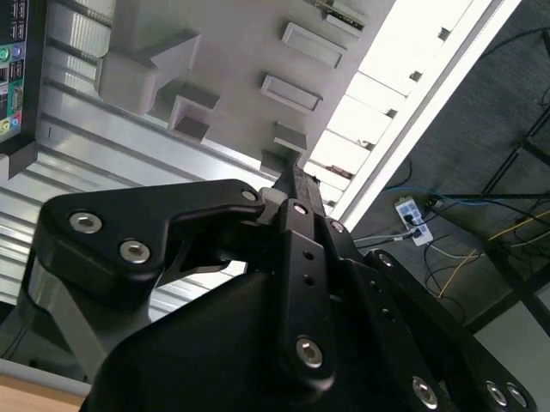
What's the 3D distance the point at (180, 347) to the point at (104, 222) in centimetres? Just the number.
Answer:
3.3
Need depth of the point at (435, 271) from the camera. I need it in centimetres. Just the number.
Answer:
151.9
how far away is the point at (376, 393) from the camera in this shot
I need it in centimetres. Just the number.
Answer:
6.8
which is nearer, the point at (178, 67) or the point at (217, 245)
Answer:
point at (217, 245)
